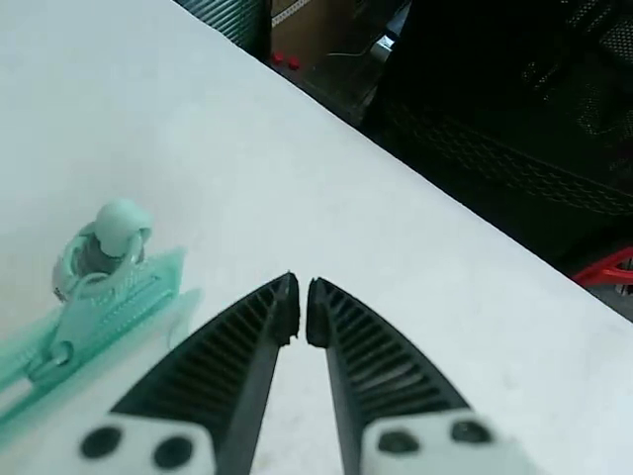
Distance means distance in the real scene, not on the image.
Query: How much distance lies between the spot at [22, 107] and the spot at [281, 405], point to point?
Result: About 31.5 centimeters.
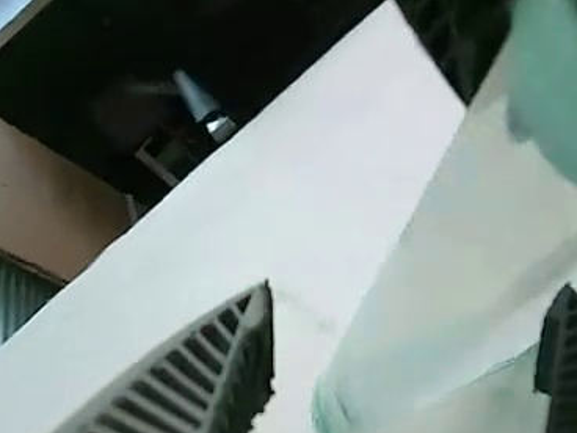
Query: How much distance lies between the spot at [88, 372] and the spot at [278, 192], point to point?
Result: About 18.7 centimeters.
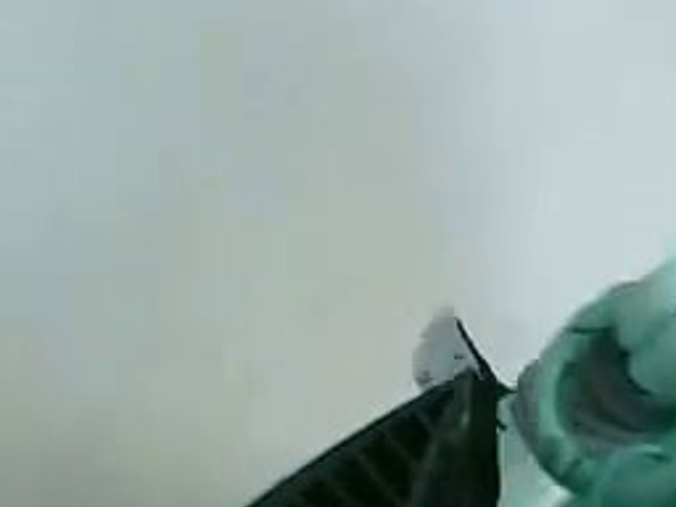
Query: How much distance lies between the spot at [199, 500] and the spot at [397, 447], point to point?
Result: About 20.9 centimeters.
